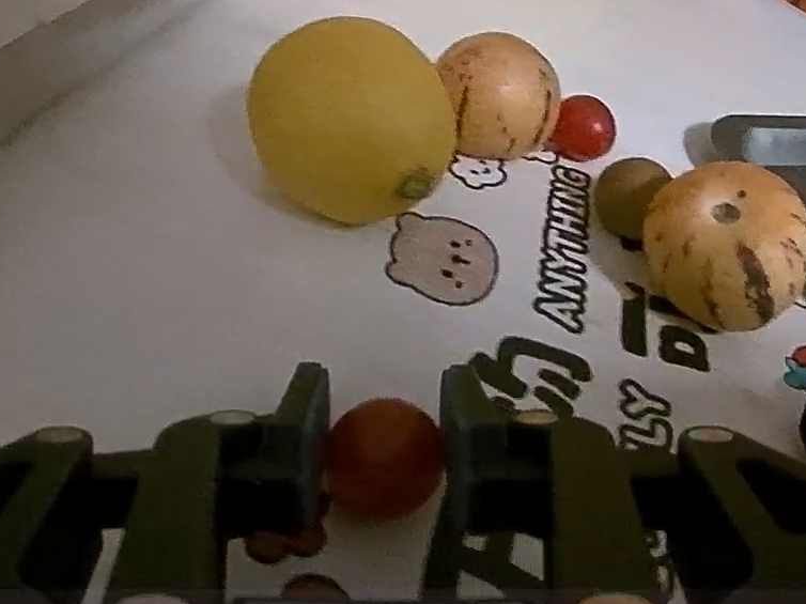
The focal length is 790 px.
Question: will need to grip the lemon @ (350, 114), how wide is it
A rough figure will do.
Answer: About 5 centimeters.

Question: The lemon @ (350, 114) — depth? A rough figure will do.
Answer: About 20 centimeters.

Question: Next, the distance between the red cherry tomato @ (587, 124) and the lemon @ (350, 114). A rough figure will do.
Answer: About 11 centimeters.

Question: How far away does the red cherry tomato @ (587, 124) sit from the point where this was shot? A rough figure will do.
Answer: About 28 centimeters.

